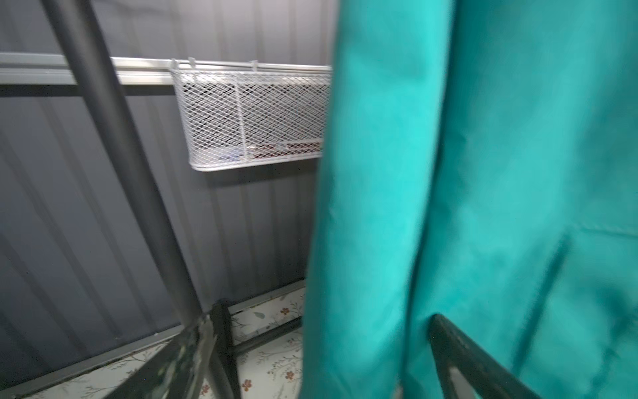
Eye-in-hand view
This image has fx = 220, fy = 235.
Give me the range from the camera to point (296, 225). 53.8cm
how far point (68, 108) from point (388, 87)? 42.5cm
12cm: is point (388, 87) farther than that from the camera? No
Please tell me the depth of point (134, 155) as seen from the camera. 15.8cm
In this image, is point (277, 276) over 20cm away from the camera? Yes
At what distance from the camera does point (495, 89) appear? 6.5cm
